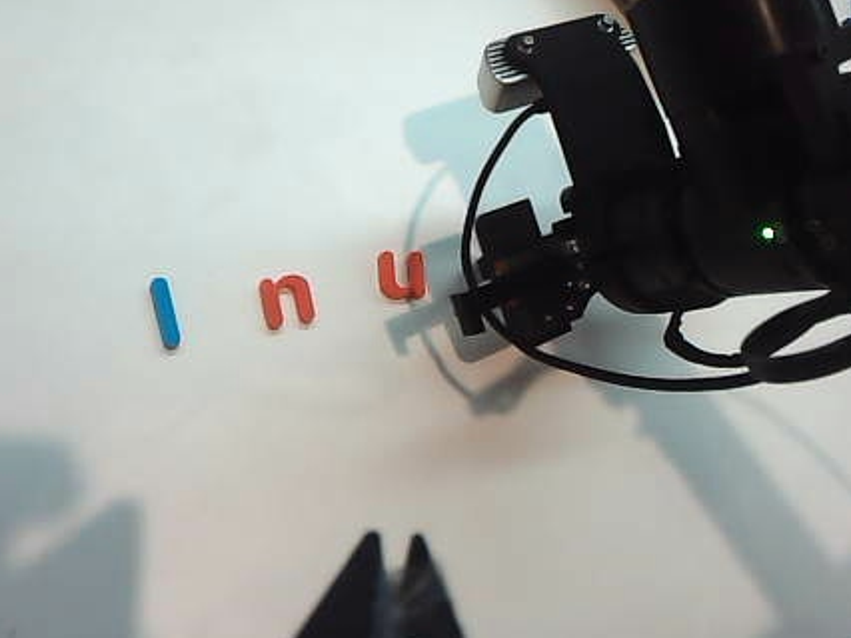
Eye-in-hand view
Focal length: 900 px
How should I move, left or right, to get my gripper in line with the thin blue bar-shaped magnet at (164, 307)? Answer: left
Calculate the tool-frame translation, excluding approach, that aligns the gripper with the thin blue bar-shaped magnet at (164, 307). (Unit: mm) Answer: 131 millimetres left, 152 millimetres down.
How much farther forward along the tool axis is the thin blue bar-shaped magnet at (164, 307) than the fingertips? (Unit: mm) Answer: 260 millimetres forward.
